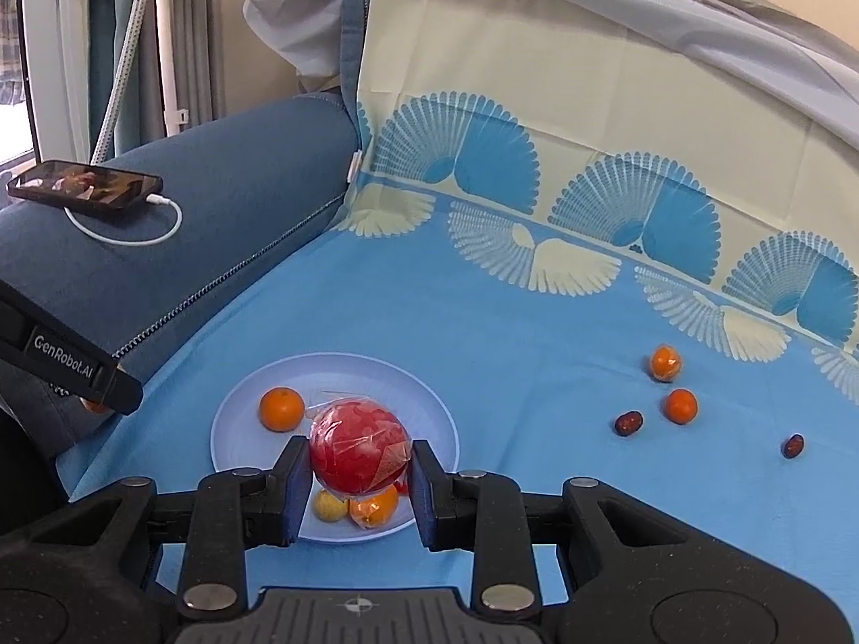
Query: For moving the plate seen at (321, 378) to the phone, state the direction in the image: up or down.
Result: up
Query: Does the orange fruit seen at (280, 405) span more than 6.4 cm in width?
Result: No
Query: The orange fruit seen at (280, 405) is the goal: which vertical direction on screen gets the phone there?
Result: down
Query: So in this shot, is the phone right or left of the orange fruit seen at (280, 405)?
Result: left
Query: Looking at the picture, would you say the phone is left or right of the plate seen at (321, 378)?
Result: left
